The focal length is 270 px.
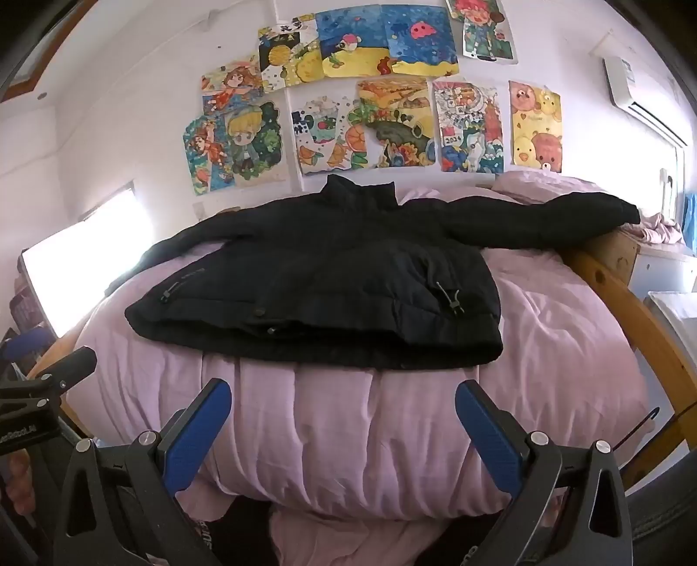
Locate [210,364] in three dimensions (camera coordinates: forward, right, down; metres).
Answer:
(0.275, -0.154, 0.072)

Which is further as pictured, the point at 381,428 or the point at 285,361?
the point at 285,361

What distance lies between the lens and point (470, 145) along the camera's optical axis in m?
0.79

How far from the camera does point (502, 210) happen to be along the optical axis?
1.691 feet

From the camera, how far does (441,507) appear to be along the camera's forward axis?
20.4 centimetres

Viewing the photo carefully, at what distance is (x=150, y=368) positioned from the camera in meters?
0.27

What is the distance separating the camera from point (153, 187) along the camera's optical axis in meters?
1.00

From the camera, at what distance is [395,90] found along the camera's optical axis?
0.72 m

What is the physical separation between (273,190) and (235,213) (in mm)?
411

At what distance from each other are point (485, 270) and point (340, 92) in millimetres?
863

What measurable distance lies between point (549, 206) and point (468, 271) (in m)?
0.36

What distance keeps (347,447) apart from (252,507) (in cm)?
20.3

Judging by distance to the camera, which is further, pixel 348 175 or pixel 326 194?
pixel 348 175

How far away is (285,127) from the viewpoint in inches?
32.99

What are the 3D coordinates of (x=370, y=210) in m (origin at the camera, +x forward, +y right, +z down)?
(0.713, 0.075, -0.258)

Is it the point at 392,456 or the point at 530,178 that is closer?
the point at 392,456

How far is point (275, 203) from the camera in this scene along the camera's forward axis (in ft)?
2.34

